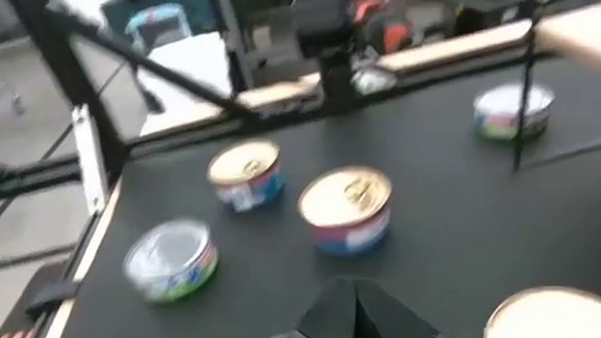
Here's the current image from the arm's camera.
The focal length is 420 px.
<question>Could you tell me the width of the blue-labelled tin at (245, 174)?</question>
<answer>75 mm.</answer>
<question>What is the distance between the camera and the blue-labelled tin at (245, 174)?</question>
<answer>472 mm.</answer>
